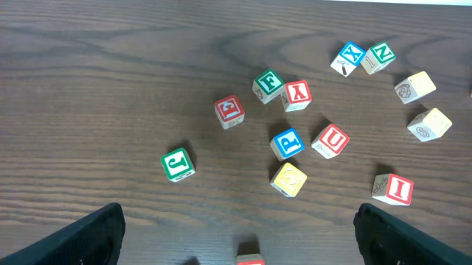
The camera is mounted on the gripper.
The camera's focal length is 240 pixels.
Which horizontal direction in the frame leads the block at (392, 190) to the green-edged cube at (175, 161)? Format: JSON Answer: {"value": "left"}
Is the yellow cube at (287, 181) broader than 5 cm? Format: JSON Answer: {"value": false}
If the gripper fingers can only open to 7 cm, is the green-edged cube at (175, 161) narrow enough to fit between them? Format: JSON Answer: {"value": true}
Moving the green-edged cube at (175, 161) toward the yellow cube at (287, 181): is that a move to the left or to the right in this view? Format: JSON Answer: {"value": "right"}
